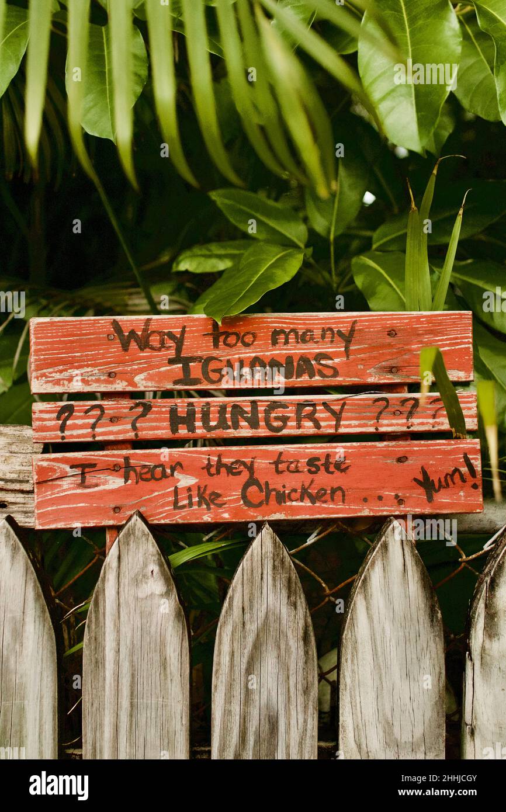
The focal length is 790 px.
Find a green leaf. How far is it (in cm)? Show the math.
Location: (105, 81)
Edges: (96, 135), (132, 25)
Apparent size = √((132 − 96)² + (135 − 25)²) = 116 px
Actual size ≈ 14.4 cm
Depth = focal length × actual size / apparent size = 790 × 14.4 / 116 = 98.1 cm
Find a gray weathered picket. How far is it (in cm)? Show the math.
Location: (137, 658)
Edges: (137, 514), (137, 757)
Apparent size = 757 − 514 = 243 px
Actual size ≈ 29.9 cm
Depth = focal length × actual size / apparent size = 790 × 29.9 / 243 = 97.2 cm
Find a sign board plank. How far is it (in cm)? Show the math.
Location: (257, 482)
Edges: (37, 492), (478, 476)
Apparent size = √((478 − 37)² + (492 − 476)²) = 441 px
Actual size ≈ 56.8 cm
Depth = focal length × actual size / apparent size = 790 × 56.8 / 441 = 101.8 cm
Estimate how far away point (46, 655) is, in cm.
97.1
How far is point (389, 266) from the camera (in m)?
1.126
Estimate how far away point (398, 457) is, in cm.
102.5
